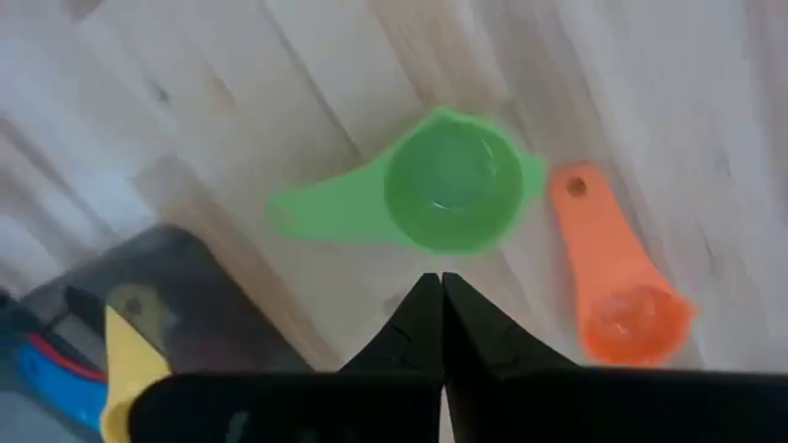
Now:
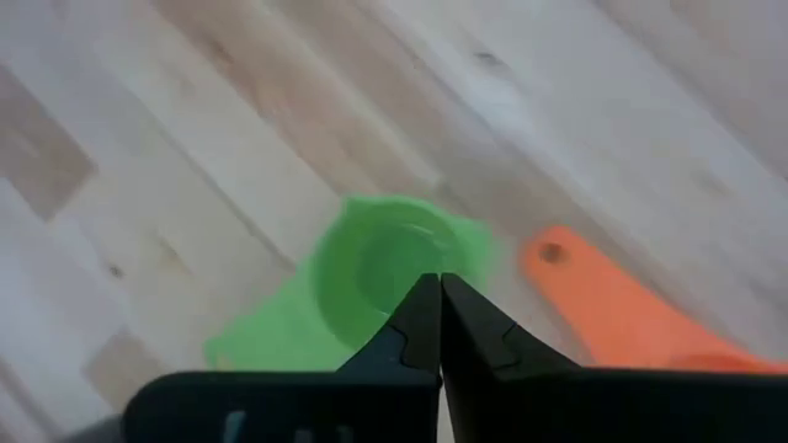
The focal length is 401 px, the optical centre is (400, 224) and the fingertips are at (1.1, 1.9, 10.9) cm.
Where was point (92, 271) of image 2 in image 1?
[135, 90]
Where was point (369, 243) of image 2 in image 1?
[438, 149]
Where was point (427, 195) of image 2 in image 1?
[494, 108]
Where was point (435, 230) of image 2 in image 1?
[495, 156]
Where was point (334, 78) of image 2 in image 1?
out of view
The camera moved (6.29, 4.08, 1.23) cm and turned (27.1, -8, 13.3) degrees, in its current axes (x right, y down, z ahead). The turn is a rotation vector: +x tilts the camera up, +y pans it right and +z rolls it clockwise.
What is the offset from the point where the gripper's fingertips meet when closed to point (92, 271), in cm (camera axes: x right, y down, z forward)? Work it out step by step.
In image 1: (135, 90)
Lens distortion: small
Corrected for the turn = (135, 90) rotated by (-27.1, 8, -13.3) degrees = (211, 339)
Shift in x = 211 - 92 = 119 px
Pixels from centre = 211 - 400 = -189 px
Depth = (focal length × move right - pixels from centre × move ahead) / shift = (401 × 6.29 - (-189) × 1.23) / 119 = (2522.29 - (-232.47)) / 119 = 2754.76 / 119 = 23.1 cm
Right of the camera ≈ -18.0 cm
Down from the camera ≈ 2.7 cm
Offset = (right, down, depth) - fingertips = (-18.0, 2.7, 23.1) - (1.1, 1.9, 10.9) = (-19.1, 0.8, 12.2) cm
Would the fingertips close on that exact spot? no
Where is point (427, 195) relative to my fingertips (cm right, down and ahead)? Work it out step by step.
In image 1: (494, 108)
Lens distortion: small
Corrected for the turn = (494, 108) rotated by (-27.1, 8, -13.3) degrees = (544, 274)
Shift in x = 544 - 427 = 117 px
Pixels from centre = 544 - 400 = 144 px
Depth = (focal length × move right - pixels from centre × move ahead) / shift = (401 × 6.29 - 144 × 1.23) / 117 = (2522.29 - 177.12) / 117 = 2345.17 / 117 = 20.0 cm
Right of the camera = (x - centre x) × depth / focal length = (427 - 400) × 20.0 / 401 = 1.3 cm
Down from the camera = (y - centre y) × depth / focal length = (195 - 224) × 20.0 / 401 = -1.4 cm
Offset = (right, down, depth) - fingertips = (1.3, -1.4, 20.0) - (1.1, 1.9, 10.9) = (0.2, -3.3, 9.1) cm
Would the fingertips close on that exact spot? no
